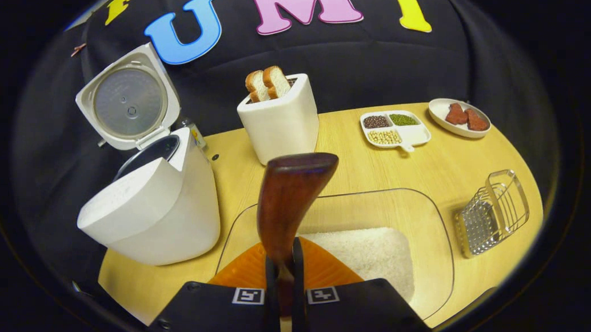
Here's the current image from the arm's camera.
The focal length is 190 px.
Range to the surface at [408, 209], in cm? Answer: 24.5 cm, roughly.
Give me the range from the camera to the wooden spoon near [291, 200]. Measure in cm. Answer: Approximately 7.7 cm.
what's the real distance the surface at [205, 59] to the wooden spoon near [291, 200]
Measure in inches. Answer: Roughly 27.1 in.
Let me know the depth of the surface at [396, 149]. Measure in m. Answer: Maybe 0.357 m.
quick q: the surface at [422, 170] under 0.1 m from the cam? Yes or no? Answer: no
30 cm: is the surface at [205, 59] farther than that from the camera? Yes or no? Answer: yes
